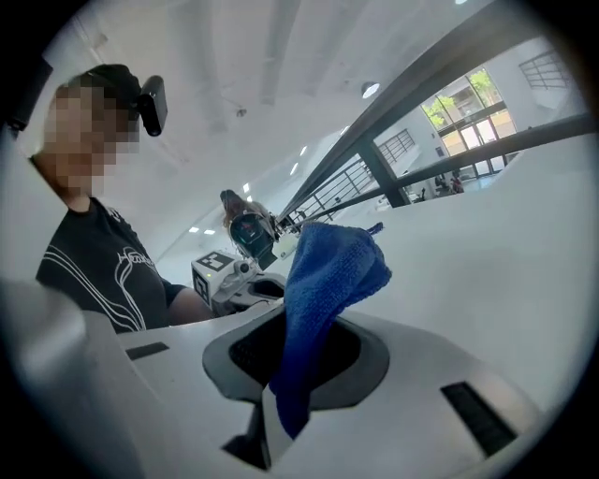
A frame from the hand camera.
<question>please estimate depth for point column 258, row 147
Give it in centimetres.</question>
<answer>318.4 cm</answer>
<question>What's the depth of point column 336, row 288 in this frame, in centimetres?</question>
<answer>7.8 cm</answer>
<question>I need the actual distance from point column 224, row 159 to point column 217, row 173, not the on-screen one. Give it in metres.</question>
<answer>0.394 m</answer>
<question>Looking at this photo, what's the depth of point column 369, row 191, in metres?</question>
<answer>0.525 m</answer>
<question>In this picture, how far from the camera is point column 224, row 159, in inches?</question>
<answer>115.1 in</answer>
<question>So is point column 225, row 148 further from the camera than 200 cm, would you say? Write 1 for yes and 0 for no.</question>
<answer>1</answer>
